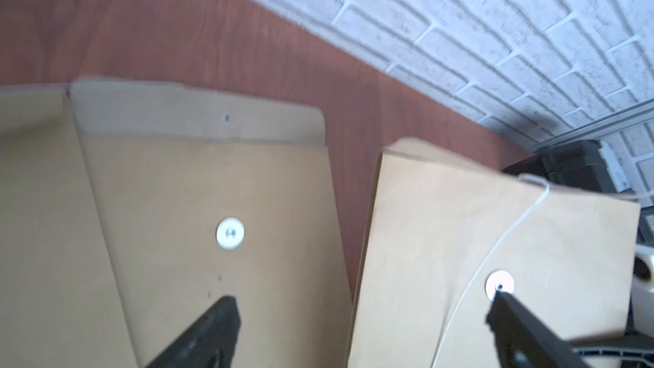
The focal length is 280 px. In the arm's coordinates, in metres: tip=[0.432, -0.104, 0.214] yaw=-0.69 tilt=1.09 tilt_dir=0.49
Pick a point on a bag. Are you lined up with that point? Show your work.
Bag: at (537, 254)
Spot straight below the gripper: (226, 305)
Gap right in the image ~ 0.170 m
Gap up in the image ~ 0.030 m
Image right, in the arm's axes = (cos(yaw), sin(yaw)) = (cos(-0.69), sin(-0.69)) = (0.771, -0.637)
Image up, in the arm's axes = (-sin(yaw), cos(yaw)) = (0.637, 0.771)
Move = gap right * image right + gap up * image up = 0.170 * (0.771, -0.637) + 0.030 * (0.637, 0.771) = (0.150, -0.085) m
New position = tip + move = (0.432, -0.104) + (0.150, -0.085) = (0.582, -0.189) m
Distance to move = sqrt(0.150**2 + (-0.085)**2) = 0.172 m
Lined up (within 0.02 m)? 0.172 >= 0.02, so no
